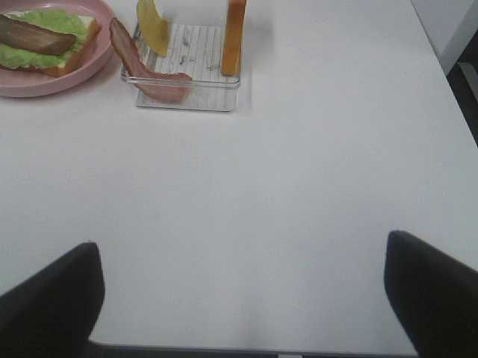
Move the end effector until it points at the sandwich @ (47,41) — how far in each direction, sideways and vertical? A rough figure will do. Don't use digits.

left by twenty-two centimetres, up by five centimetres

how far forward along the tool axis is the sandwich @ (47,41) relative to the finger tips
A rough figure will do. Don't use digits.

thirty-eight centimetres

